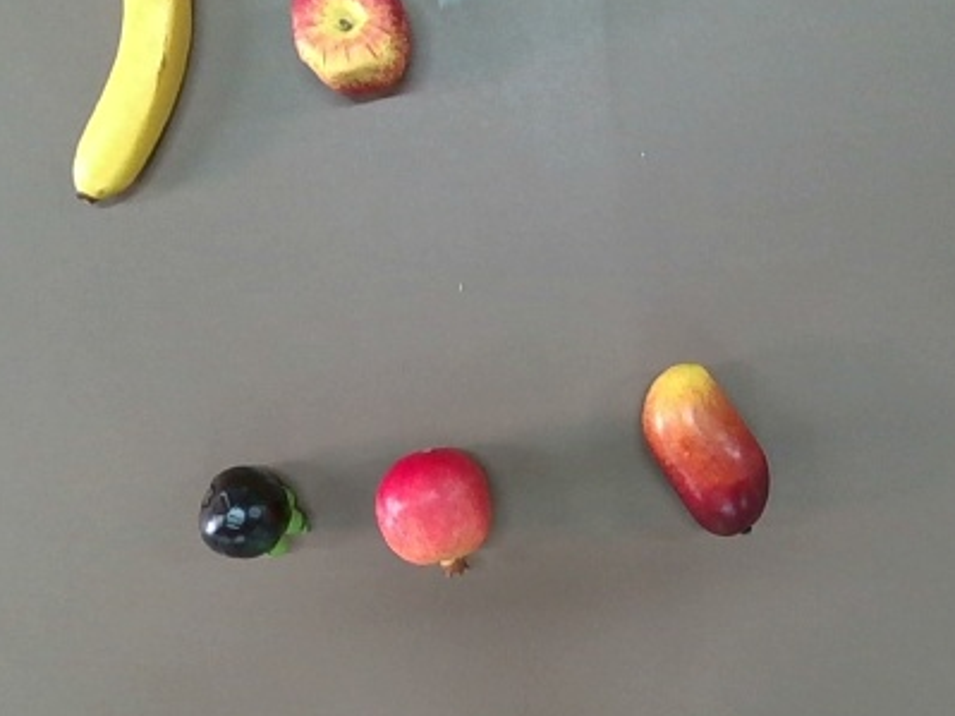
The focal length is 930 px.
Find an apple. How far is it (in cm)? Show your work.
Pixel: (348, 10)
Edge pixels: (296, 39), (404, 18)
Apparent span = sqrt((404 - 296)^2 + (39 - 18)^2) = 110 px
True span: about 6.3 cm
Depth = focal length * true span / apparent span = 930 * 6.3 / 110 = 53.3 cm
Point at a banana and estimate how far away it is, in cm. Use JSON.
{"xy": [120, 137], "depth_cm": 57.2}
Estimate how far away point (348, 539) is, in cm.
66.9
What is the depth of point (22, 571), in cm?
68.0
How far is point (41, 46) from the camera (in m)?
0.587
